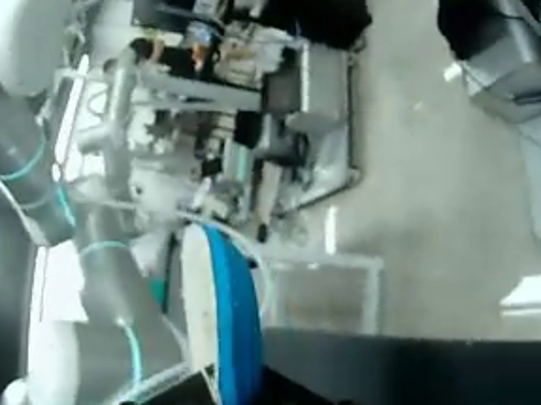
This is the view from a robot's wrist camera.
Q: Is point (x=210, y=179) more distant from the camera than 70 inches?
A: yes
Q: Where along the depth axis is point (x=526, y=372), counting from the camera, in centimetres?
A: 21.7 centimetres from the camera.
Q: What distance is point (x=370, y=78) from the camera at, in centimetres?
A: 191.0 centimetres or so.
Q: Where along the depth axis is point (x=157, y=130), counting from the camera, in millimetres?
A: About 3787 millimetres.
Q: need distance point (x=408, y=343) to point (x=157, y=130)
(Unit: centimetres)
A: Looks like 374.9 centimetres.
